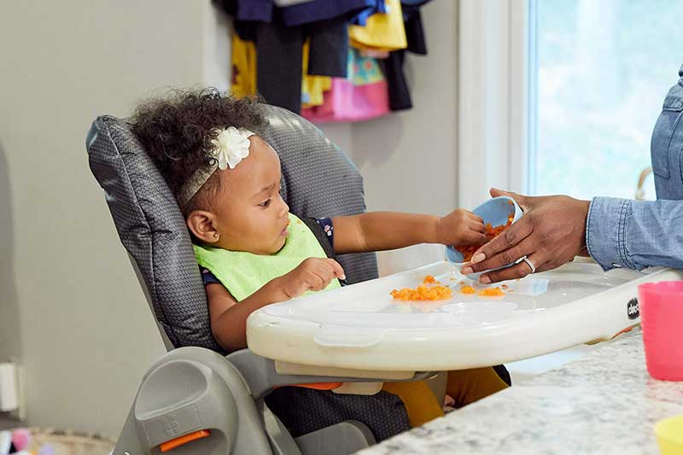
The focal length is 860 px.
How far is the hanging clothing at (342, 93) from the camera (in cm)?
265.2
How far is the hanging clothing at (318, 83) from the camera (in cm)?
247.1
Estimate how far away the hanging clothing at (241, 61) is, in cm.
241.2
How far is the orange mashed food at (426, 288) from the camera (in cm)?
117.7
